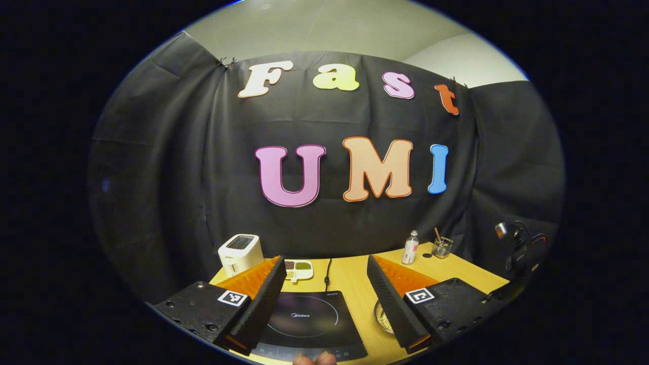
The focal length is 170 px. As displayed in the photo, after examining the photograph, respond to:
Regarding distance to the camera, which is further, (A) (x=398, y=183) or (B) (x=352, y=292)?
(A) (x=398, y=183)

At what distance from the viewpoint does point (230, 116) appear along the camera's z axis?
624mm

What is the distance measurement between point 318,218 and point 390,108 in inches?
26.68

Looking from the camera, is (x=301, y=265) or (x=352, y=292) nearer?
(x=352, y=292)

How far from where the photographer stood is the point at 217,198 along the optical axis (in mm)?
637

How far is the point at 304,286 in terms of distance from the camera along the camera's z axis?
492 mm

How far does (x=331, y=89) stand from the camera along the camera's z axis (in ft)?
2.101

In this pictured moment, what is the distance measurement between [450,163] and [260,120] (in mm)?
1017

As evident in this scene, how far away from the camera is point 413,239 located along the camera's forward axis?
579 millimetres

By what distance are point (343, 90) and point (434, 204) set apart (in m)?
0.819

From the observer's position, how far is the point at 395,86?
0.647 meters

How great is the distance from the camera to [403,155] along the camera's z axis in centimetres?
66.7

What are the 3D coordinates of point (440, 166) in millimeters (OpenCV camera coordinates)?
(617, -116, 693)

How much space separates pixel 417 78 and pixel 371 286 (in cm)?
123.1

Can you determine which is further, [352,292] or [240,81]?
[240,81]

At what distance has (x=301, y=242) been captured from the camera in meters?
0.698

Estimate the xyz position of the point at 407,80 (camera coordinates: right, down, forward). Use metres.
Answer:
(0.470, -0.673, 0.641)

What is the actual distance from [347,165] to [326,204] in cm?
20.6

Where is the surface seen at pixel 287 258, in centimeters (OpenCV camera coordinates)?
(-18.0, 40.5, 70.5)

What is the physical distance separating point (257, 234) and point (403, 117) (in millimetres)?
948

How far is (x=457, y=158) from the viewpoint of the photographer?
0.697 m
